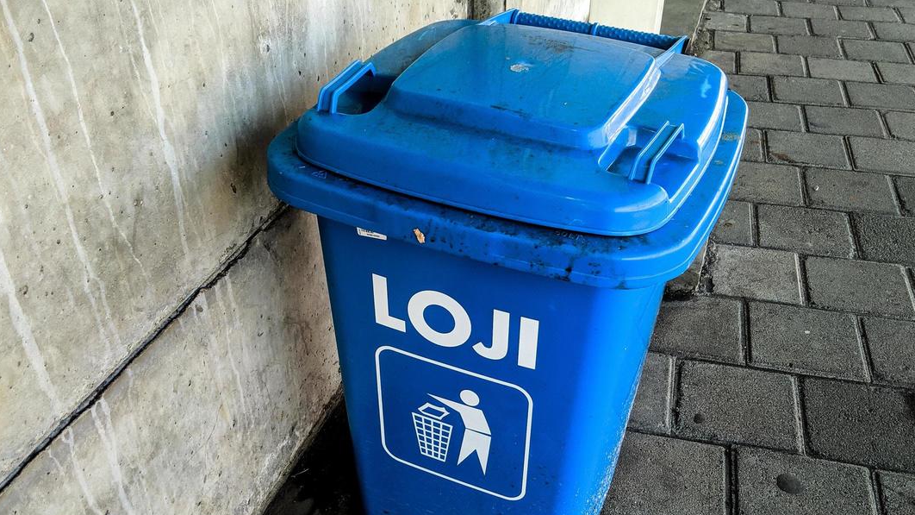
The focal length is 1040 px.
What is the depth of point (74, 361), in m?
1.008
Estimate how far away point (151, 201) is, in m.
1.064
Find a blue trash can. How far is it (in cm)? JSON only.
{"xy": [507, 263], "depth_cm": 101.7}
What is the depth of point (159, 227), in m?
1.083
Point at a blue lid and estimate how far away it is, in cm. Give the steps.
Position in the image: (510, 234)
Endpoints: (270, 186), (709, 230)
Size in pixels = √((709 - 270)² + (230 - 186)²) = 441 px
Real size ≈ 43.4 cm
Distance from the camera = focal length × real size / size in pixels = 1040 × 43.4 / 441 = 102.3 cm
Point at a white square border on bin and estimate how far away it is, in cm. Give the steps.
Position in the image: (468, 374)
Endpoints: (376, 371), (526, 470)
Size in pixels = √((526 - 376)² + (470 - 371)²) = 180 px
Real size ≈ 21.7 cm
Distance from the camera = focal length × real size / size in pixels = 1040 × 21.7 / 180 = 125.4 cm
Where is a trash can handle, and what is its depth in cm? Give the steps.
Position in the image: (592, 29)
Endpoints: (484, 21), (684, 43)
Size in pixels = √((684 - 484)² + (43 - 21)²) = 201 px
Real size ≈ 25.4 cm
Distance from the camera = focal length × real size / size in pixels = 1040 × 25.4 / 201 = 131.4 cm
